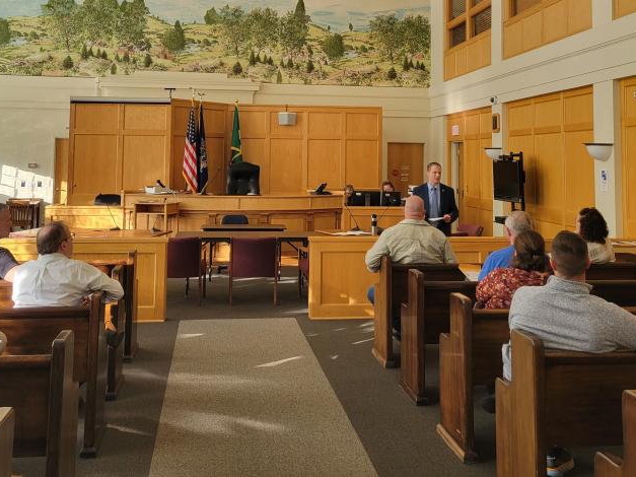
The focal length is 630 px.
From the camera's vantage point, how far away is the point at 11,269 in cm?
384

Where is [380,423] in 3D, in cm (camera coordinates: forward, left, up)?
(367, -37, -108)

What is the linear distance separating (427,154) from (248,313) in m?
8.97

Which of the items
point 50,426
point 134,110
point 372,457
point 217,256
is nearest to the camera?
point 50,426

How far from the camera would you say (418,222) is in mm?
4947

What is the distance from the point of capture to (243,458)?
316cm

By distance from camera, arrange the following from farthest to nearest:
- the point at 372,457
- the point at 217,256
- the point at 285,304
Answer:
the point at 217,256 → the point at 285,304 → the point at 372,457

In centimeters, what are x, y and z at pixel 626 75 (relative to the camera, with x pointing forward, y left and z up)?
(717, -351, 185)

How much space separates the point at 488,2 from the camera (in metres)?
10.9

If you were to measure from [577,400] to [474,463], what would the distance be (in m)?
0.96

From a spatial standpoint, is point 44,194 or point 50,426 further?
point 44,194

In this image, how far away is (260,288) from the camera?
8.22 m

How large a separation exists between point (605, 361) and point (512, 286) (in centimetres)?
110

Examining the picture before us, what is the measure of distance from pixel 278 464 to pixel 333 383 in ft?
4.47

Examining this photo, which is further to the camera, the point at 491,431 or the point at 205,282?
the point at 205,282

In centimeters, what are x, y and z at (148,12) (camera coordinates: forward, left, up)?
(1383, 374, 498)

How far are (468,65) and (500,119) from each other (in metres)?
1.91

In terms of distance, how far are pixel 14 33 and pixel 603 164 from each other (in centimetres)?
1207

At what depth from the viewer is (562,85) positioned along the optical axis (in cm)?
849

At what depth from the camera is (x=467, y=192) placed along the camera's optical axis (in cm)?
1248

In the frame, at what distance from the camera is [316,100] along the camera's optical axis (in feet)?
47.2

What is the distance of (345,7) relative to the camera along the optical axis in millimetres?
14482

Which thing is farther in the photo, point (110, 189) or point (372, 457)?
point (110, 189)
